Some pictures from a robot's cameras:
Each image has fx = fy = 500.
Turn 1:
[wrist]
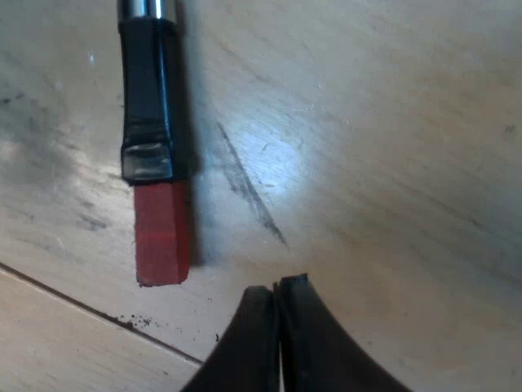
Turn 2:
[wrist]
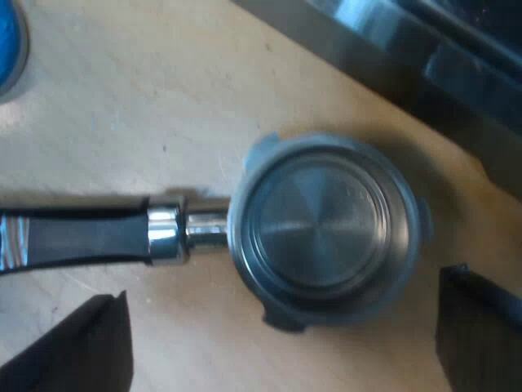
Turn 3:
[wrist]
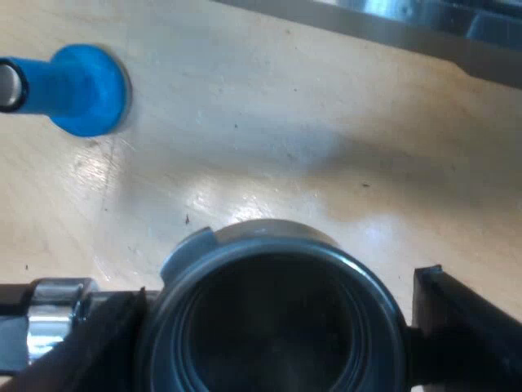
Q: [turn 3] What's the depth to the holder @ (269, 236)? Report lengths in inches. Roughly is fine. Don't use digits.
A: Four inches
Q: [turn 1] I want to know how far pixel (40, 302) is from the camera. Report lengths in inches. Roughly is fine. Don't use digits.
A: Ten inches
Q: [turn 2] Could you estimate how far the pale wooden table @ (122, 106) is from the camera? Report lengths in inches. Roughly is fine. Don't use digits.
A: Eight inches
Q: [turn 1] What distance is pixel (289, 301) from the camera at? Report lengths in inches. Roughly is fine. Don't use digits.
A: Four inches
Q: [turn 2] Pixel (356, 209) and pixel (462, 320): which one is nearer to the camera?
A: Pixel (462, 320)
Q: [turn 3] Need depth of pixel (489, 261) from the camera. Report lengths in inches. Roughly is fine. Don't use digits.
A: Ten inches
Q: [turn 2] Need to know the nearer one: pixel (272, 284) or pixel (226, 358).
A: Pixel (272, 284)
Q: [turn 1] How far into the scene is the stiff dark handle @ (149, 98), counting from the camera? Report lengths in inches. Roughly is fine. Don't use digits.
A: Nine inches
